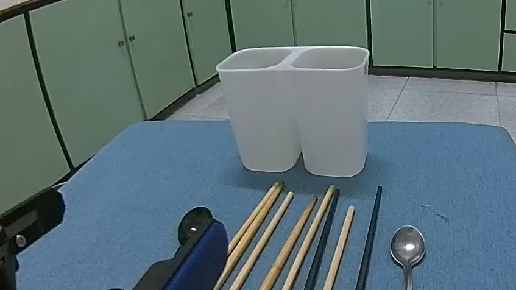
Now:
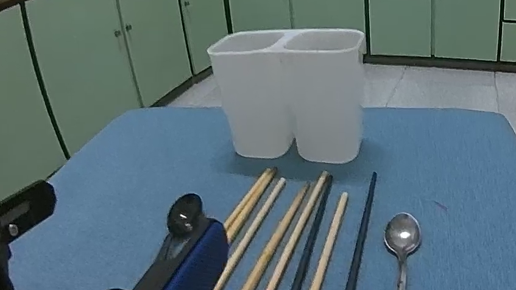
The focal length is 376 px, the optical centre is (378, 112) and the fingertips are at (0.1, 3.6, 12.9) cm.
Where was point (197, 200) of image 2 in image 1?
[206, 212]
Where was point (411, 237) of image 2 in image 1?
[416, 249]
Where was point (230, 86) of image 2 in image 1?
[238, 102]
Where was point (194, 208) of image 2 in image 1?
[204, 221]
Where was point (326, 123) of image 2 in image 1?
[333, 138]
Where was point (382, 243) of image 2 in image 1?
[388, 255]
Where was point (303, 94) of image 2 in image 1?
[309, 111]
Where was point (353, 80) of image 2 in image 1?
[358, 96]
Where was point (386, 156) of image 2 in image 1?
[389, 167]
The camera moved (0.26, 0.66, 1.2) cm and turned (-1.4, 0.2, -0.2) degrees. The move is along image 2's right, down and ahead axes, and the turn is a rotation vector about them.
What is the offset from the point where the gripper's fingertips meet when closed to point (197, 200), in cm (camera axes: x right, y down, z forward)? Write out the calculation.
In image 1: (206, 212)
Lens distortion: too large to triangulate
Estimated depth ≈ 30.5 cm
Right of the camera ≈ -16.4 cm
Down from the camera ≈ 7.9 cm
Offset = (right, down, depth) - fingertips = (-16.4, 7.9, 30.5) - (0.1, 3.6, 12.9) = (-16.5, 4.3, 17.6) cm
Between the fingers? no
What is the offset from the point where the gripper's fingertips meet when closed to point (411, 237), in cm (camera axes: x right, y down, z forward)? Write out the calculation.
In image 1: (416, 249)
Lens distortion: small
Without the rotation = (416, 249) rotated by (1.4, -0.2, 0.2) degrees = (414, 239)
Parallax in x = 414 - 411 = 3 px, too small to triangulate
Estimated depth ≈ 27.8 cm
Right of the camera ≈ 2.6 cm
Down from the camera ≈ 9.6 cm
Offset = (right, down, depth) - fingertips = (2.6, 9.6, 27.8) - (0.1, 3.6, 12.9) = (2.5, 6.0, 14.9) cm
Between the fingers? no
